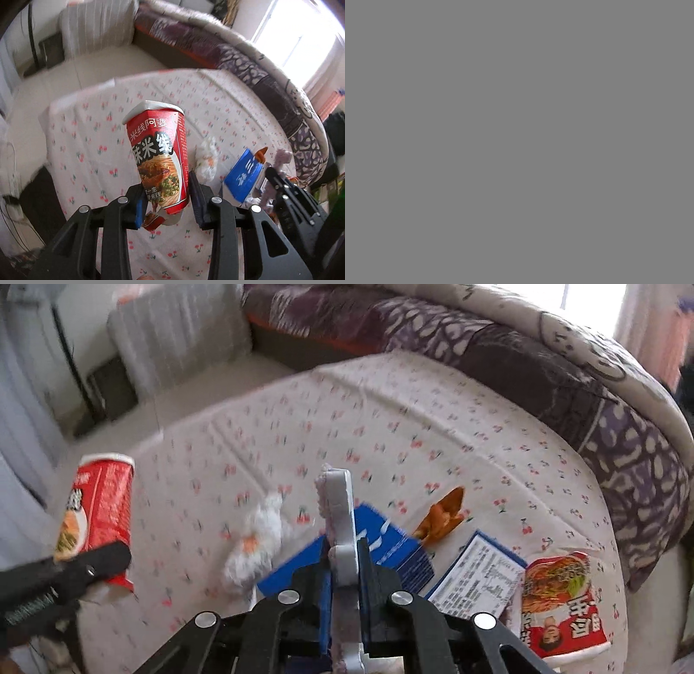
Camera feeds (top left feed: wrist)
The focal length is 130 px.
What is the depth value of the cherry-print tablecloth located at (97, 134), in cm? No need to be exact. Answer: About 21 centimetres.
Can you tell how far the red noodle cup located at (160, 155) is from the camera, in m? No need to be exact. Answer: About 0.09 metres.
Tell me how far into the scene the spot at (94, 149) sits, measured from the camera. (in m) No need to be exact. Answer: About 0.20 metres.
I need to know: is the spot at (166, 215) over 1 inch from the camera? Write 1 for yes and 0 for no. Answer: 1
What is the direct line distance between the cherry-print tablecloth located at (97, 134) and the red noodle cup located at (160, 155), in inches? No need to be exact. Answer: About 7 inches.
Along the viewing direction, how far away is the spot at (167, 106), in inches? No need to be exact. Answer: About 4 inches.
